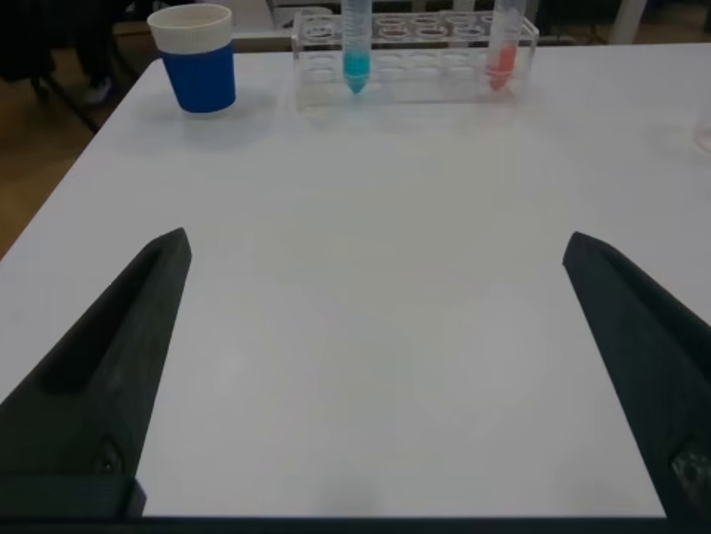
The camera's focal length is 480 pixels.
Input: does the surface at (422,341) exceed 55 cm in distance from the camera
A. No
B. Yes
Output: A.
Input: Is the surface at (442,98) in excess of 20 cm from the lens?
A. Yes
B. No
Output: A.
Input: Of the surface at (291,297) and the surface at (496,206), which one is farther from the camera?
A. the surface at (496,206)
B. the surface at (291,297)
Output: A.
